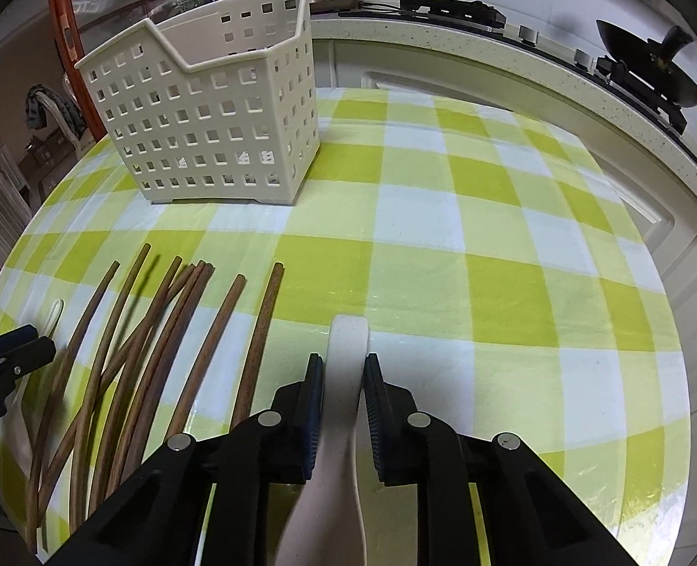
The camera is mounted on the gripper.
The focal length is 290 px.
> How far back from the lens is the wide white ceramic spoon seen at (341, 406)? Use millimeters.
Roughly 108 mm
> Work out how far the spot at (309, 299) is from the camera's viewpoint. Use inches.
Roughly 6.0 in
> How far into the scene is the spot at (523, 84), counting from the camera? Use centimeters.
Roughly 29.0 cm
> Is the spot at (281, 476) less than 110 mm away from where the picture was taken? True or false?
True
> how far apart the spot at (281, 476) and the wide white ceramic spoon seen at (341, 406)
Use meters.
Roughly 0.049 m
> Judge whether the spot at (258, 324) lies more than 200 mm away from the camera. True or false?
False
